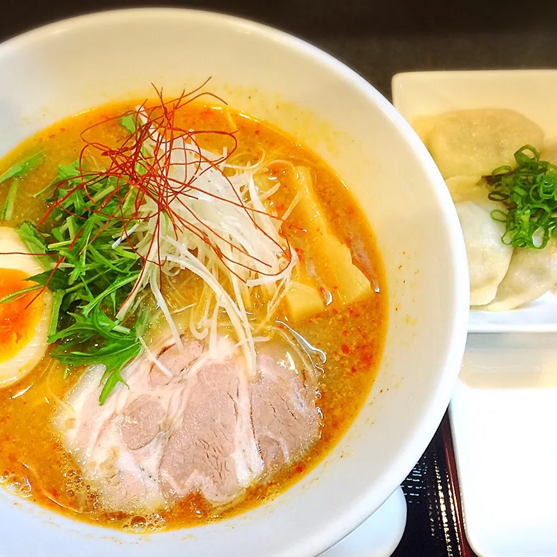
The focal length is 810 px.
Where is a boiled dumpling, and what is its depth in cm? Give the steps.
Position in the image: (477, 139)
Edges: (424, 143), (542, 134)
Apparent size = √((542 − 424)² + (143 − 134)²) = 118 px
True size ≈ 5.5 cm
Depth = focal length × true size / apparent size = 810 × 5.5 / 118 = 37.8 cm
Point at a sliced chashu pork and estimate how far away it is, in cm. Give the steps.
Position in the image: (190, 424)
Edges: (67, 447), (315, 399)
Apparent size = √((315 − 67)² + (447 − 399)²) = 253 px
True size ≈ 9.2 cm
Depth = focal length × true size / apparent size = 810 × 9.2 / 253 = 29.5 cm
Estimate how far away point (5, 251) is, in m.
0.30
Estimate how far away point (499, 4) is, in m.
0.39
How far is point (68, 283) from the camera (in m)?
0.29
